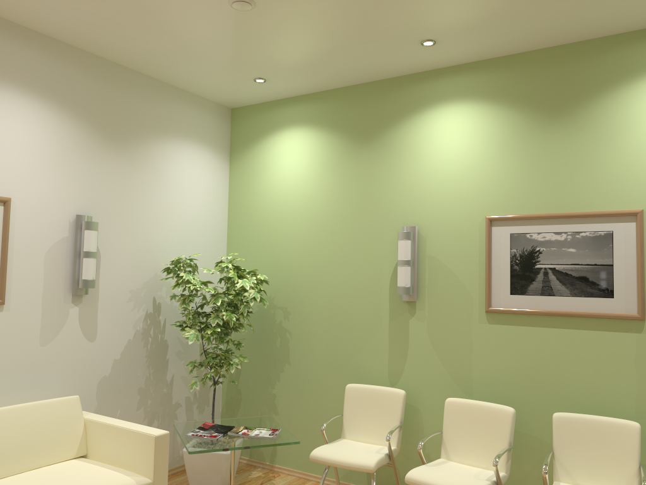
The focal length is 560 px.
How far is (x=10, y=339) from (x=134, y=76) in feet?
7.31

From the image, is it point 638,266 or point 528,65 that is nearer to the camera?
point 638,266

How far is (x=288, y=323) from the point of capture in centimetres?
497

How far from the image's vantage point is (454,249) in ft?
13.7

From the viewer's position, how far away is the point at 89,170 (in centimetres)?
418

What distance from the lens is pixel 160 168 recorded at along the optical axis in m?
4.75

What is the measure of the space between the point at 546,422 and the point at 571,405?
210 millimetres

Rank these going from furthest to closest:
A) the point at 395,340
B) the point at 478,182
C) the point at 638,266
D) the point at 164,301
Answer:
1. the point at 164,301
2. the point at 395,340
3. the point at 478,182
4. the point at 638,266

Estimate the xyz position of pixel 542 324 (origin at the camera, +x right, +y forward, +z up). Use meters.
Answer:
(1.50, 3.82, -0.56)

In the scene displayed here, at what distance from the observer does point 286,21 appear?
11.9ft

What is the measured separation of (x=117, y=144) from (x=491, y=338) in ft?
10.5

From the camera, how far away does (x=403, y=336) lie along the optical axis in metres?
4.37

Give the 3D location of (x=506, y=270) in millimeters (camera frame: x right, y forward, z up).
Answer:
(1305, 3970, -199)

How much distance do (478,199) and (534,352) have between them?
1148 mm

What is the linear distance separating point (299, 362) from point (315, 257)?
0.92 meters

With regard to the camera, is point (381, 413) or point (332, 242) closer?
point (381, 413)

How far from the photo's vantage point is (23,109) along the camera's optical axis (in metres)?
3.77

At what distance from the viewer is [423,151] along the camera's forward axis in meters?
4.38

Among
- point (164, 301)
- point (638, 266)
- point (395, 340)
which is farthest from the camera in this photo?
point (164, 301)

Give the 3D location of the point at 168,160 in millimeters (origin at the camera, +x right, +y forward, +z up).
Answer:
(-1335, 4823, 710)

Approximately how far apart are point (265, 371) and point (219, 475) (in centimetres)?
98

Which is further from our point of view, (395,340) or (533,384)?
(395,340)

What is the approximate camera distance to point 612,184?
144 inches
